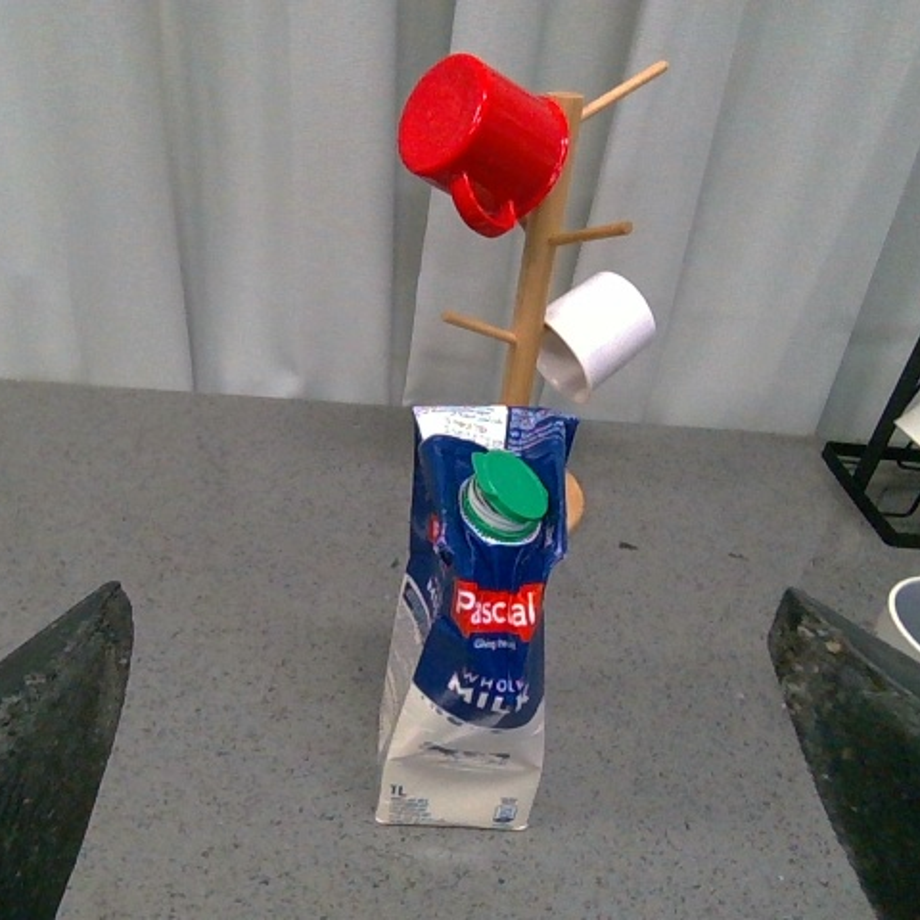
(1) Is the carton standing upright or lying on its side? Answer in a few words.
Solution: Standing upright
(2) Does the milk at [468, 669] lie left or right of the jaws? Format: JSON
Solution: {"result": "right"}
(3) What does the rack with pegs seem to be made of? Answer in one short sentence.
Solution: It seems to be made of wood.
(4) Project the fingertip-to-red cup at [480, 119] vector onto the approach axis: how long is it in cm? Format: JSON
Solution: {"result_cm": 34.7}
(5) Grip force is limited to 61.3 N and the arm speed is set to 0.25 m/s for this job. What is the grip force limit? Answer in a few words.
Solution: 61.3 N
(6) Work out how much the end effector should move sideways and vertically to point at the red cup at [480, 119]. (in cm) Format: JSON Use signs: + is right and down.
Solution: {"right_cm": 4.4, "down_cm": -2.8}
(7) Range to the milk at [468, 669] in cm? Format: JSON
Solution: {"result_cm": 27.7}
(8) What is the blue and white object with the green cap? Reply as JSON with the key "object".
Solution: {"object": "milk carton"}
